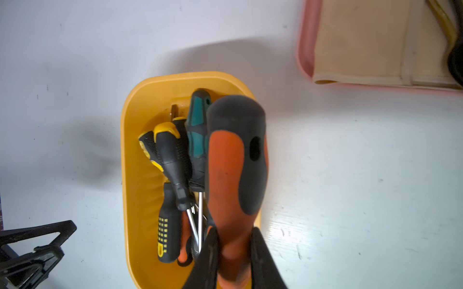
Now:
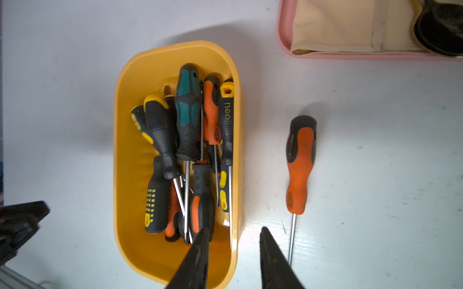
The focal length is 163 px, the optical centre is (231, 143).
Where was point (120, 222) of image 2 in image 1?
[132, 251]
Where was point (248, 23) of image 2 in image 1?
[263, 41]
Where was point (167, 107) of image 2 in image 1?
[178, 136]
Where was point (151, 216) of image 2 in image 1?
[164, 246]
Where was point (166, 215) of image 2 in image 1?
[178, 243]
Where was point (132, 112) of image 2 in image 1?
[140, 139]
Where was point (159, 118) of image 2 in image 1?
[171, 150]
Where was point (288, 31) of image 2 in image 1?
[308, 54]
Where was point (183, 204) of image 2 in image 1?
[196, 232]
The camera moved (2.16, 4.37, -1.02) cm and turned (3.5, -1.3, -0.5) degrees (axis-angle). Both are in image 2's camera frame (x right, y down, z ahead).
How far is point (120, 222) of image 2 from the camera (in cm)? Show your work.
Match in image 1: (132, 251)
Lens distortion: small, but non-square pixels can throw off triangulation
Depth by eye: about 20.7 cm
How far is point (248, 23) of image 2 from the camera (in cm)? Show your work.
Match in image 1: (263, 41)
Lens distortion: small, but non-square pixels can throw off triangulation
Depth by eye: about 21.1 cm
